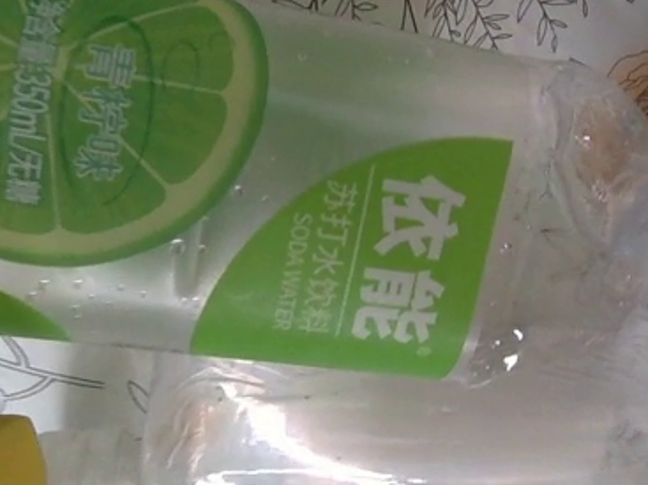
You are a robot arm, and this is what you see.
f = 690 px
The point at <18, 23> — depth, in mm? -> Looks like 87 millimetres.
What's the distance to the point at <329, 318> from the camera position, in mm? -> It's roughly 99 millimetres from the lens.
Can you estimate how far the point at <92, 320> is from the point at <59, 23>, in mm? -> approx 40 millimetres
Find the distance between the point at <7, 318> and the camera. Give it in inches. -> That's 4.0 inches.
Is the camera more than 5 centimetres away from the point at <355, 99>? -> yes
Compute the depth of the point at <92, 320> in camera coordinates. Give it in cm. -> Depth: 10.0 centimetres.
